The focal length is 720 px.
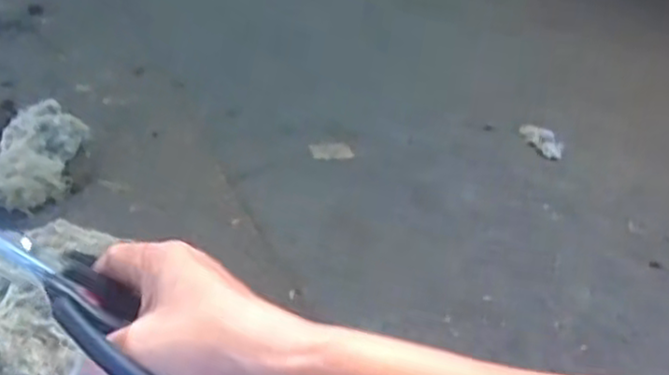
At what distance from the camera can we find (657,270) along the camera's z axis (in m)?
1.143

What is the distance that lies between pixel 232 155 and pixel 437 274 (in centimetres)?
44.6

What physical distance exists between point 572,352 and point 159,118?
856mm

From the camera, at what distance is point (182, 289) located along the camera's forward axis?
0.339 metres

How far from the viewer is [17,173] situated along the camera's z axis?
1173 millimetres

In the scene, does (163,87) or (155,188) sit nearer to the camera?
(155,188)

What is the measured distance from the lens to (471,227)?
1.204 metres

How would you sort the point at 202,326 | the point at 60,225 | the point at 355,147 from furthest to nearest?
the point at 355,147
the point at 60,225
the point at 202,326

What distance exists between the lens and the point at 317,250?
3.773 feet

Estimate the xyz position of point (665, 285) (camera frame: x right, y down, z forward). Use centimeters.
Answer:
(51.9, 15.5, 111.9)

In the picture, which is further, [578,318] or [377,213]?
[377,213]

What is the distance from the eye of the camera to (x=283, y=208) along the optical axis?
121.5 cm

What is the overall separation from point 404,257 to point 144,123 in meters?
0.584

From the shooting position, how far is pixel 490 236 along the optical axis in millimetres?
1180

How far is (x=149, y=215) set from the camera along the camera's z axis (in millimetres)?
1213

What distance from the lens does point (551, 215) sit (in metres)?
1.234

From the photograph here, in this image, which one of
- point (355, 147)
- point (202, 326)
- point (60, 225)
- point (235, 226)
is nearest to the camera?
point (202, 326)

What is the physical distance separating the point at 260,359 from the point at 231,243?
33.39 inches

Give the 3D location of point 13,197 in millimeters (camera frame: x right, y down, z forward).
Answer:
(-502, 16, 1142)

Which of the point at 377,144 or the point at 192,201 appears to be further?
the point at 377,144

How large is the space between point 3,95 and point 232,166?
0.540 meters

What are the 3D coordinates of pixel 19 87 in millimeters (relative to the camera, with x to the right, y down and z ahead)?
(-649, -207, 1509)

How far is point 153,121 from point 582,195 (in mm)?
807
